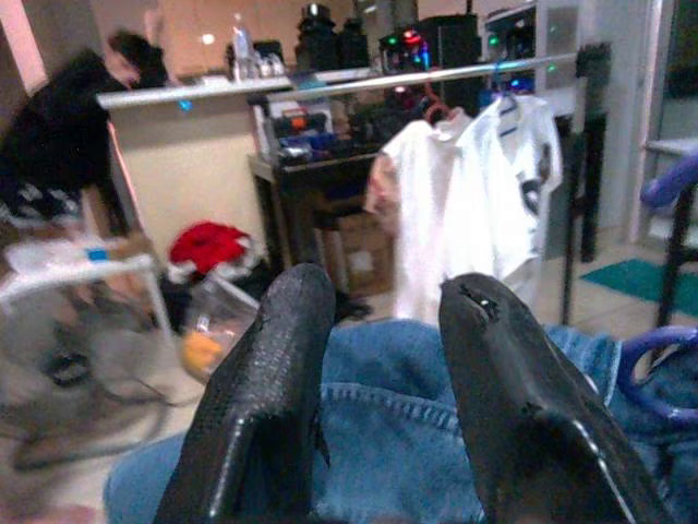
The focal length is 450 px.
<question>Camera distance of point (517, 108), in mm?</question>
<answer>~1004mm</answer>
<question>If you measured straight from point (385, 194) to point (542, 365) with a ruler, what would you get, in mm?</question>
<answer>~922mm</answer>
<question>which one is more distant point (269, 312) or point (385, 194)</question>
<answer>point (385, 194)</answer>
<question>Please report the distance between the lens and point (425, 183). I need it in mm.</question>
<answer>~990mm</answer>
